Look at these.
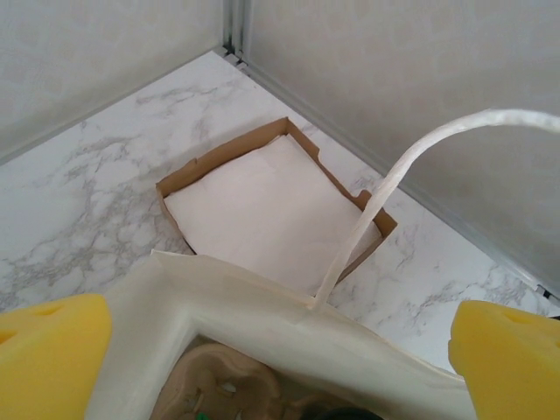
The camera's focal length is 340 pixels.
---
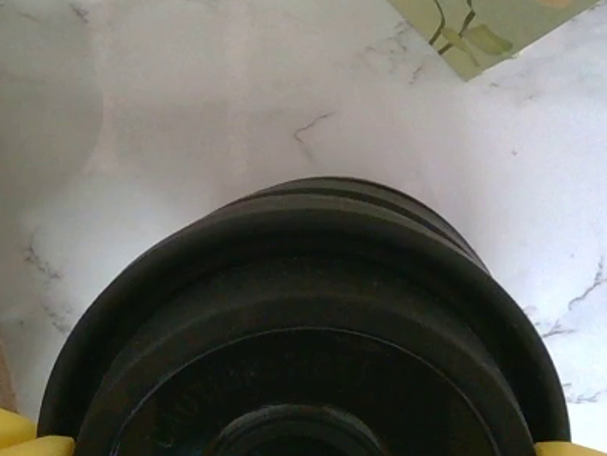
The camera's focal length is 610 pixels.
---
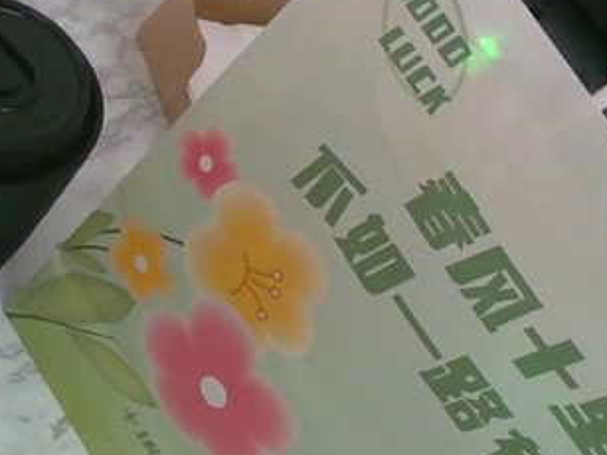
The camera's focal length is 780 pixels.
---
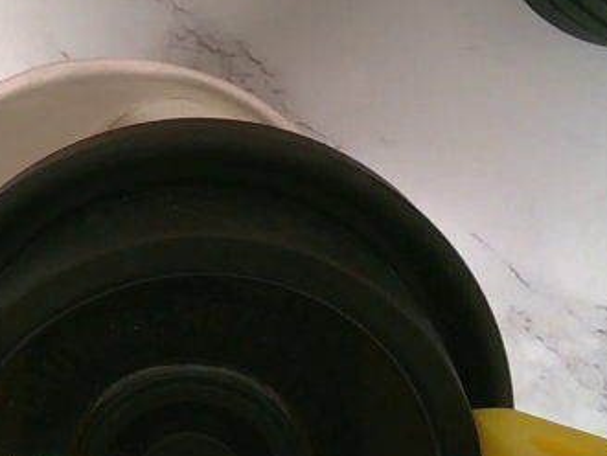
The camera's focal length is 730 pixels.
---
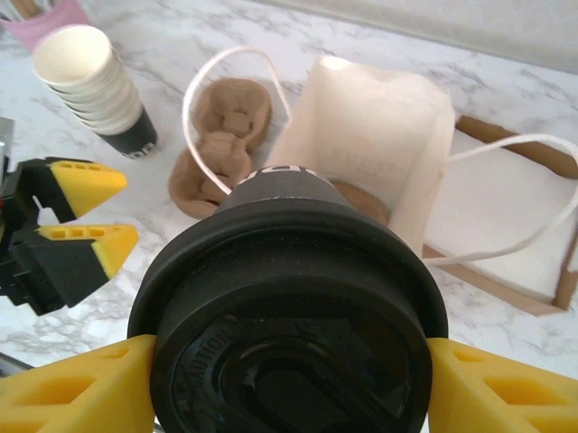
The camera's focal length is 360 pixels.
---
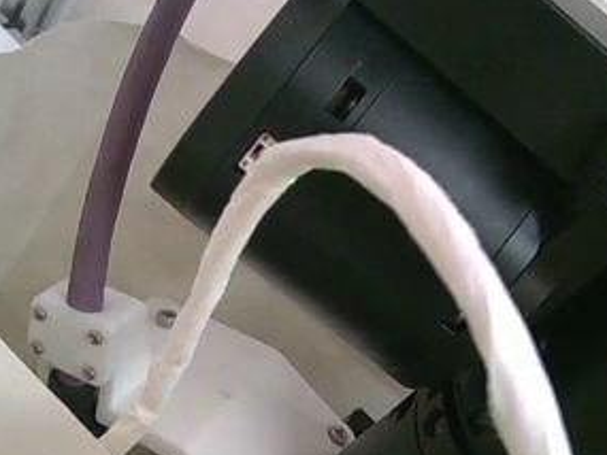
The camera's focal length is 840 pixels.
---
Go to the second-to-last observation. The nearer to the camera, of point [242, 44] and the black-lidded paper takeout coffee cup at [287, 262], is the black-lidded paper takeout coffee cup at [287, 262].
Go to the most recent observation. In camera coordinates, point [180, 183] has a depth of 13.1 cm.
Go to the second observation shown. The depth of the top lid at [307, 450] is 8.0 cm.
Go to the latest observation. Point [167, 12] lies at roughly 15.8 cm from the camera.
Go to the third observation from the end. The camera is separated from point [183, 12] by 21.8 cm.
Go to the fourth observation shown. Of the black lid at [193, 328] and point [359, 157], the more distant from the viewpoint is point [359, 157].
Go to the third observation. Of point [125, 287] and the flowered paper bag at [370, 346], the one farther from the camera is point [125, 287].
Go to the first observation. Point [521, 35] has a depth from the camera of 36.0 cm.
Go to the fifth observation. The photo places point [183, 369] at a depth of 8.1 cm.
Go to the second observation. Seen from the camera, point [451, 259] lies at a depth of 9.2 cm.
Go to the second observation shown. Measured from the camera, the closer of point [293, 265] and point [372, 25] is point [293, 265].
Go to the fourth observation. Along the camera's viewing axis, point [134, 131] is 9.0 cm out.
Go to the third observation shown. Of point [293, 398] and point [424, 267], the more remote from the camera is point [293, 398].
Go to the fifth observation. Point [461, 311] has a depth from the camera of 46.9 cm.
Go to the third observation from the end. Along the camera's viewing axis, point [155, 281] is 8.1 cm out.
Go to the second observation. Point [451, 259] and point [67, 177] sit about 15.4 cm from each other.
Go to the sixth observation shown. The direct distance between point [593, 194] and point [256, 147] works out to 5.1 cm.
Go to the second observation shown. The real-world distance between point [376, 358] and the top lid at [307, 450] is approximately 1.5 cm.
